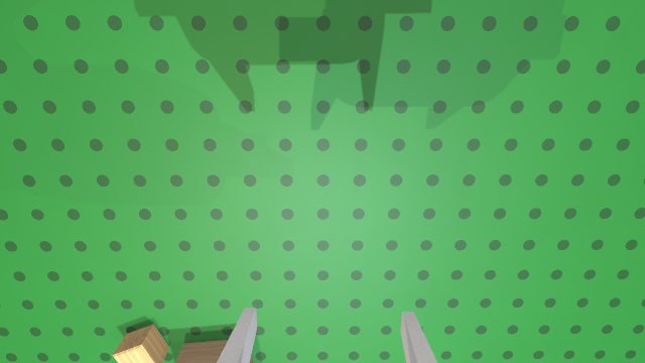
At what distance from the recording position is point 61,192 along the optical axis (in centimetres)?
27.6

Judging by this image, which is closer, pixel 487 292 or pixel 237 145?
pixel 237 145

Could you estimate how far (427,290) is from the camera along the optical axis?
30.5cm

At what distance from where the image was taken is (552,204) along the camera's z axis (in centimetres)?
28.2

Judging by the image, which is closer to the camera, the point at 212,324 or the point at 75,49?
the point at 75,49

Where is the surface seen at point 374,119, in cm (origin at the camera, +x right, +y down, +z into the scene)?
(3.4, -4.0, 26.1)

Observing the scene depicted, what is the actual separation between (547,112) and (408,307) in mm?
170

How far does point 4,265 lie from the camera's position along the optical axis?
29.5 centimetres

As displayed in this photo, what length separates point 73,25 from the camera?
24.1 cm

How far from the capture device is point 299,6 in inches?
9.39

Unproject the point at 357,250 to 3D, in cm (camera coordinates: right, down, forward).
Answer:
(2.5, 5.0, 29.3)

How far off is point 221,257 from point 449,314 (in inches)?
7.11

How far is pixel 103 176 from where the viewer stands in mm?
273

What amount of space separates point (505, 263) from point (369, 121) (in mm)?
149

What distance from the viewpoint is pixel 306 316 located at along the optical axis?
0.312m

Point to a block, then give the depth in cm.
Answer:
[142,347], 29.1 cm

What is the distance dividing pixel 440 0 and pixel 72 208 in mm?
279
